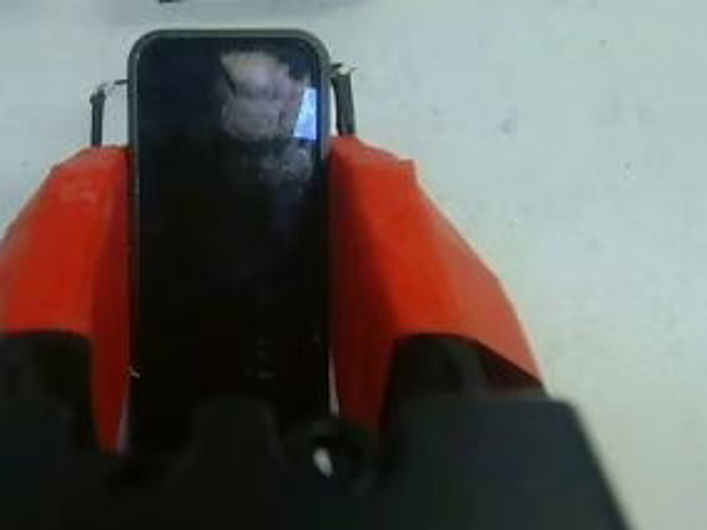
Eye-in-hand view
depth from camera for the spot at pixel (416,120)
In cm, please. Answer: Roughly 15.8 centimetres.
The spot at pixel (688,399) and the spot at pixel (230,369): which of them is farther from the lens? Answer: That would be the spot at pixel (688,399).
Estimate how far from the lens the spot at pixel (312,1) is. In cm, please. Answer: Estimated at 16.9 centimetres.
